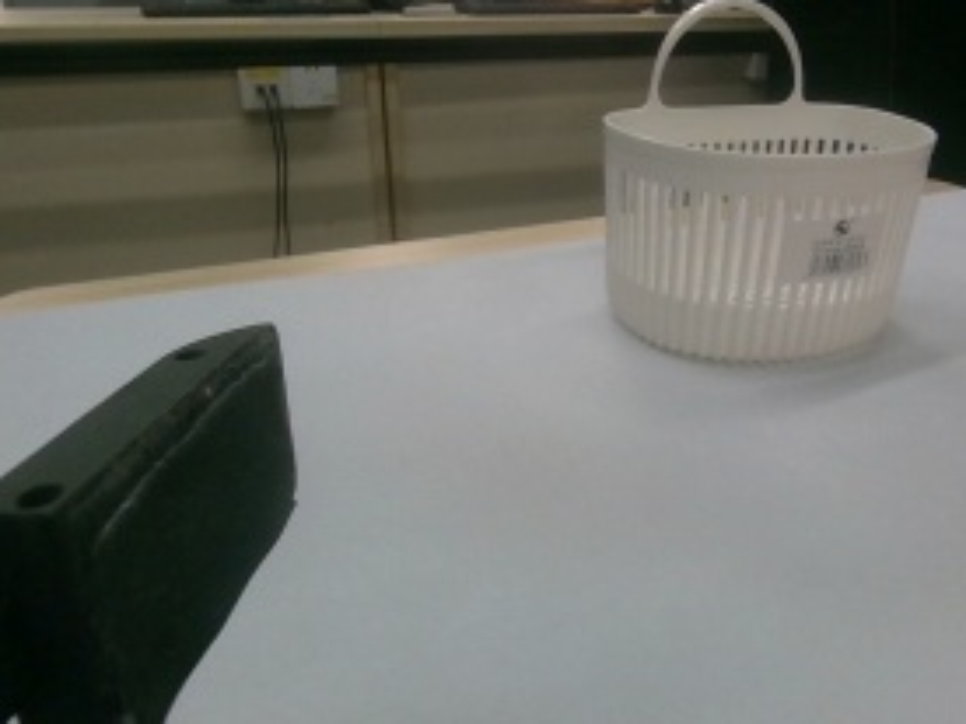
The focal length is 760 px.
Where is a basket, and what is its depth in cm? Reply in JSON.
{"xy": [764, 194], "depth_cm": 31.2}
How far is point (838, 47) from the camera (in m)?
1.52
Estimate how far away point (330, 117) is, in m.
1.43
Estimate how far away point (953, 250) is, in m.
0.50
